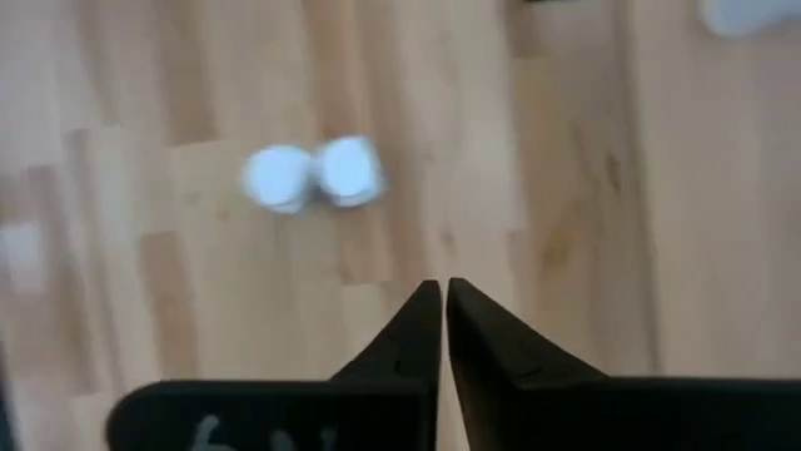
You're looking through the wrist camera. How would you move to aim straight at the chunky white bottle at x=730, y=23?
(A) 15.1 cm to the left; 8.1 cm down (B) 15.1 cm to the right; 8.1 cm down (C) 15.1 cm to the left; 8.1 cm up (D) 15.1 cm to the right; 8.1 cm up
D
Is the chunky white bottle at x=730, y=23 beyond where the jaws end up after a 9 cm advance along their pointing direction?
(A) Yes (B) No
A
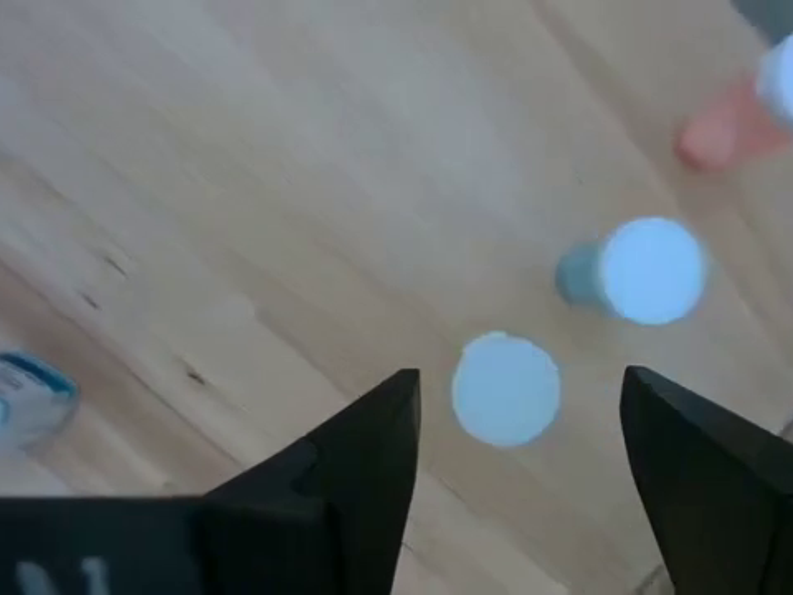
You're looking through the wrist camera. How would you move to aim straight at the small bottle at x=9, y=397?
(A) 25.0 cm to the left; 8.7 cm down (B) 25.0 cm to the right; 8.7 cm up (C) 25.0 cm to the left; 8.7 cm up (D) 25.0 cm to the right; 8.7 cm down
A
Is the small bottle at x=9, y=397 beyond where the jaws end up after a 7.4 cm advance along their pointing direction?
(A) Yes (B) No
A
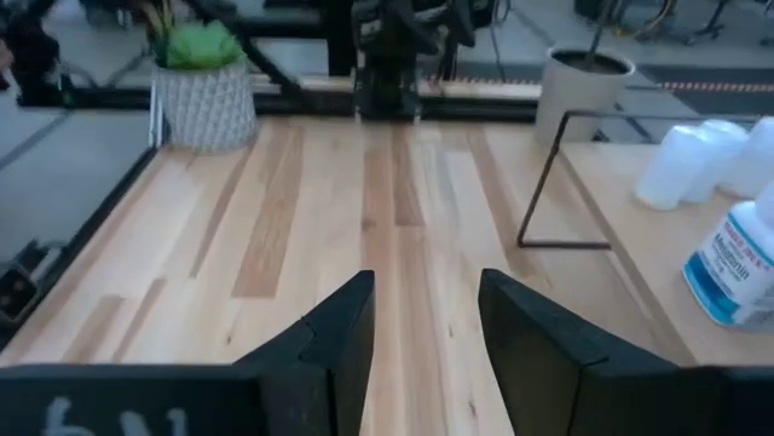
Is the white bottle at x=751, y=173 beyond where the jaws end up after a 12 cm advance along their pointing direction?
(A) Yes (B) No
A
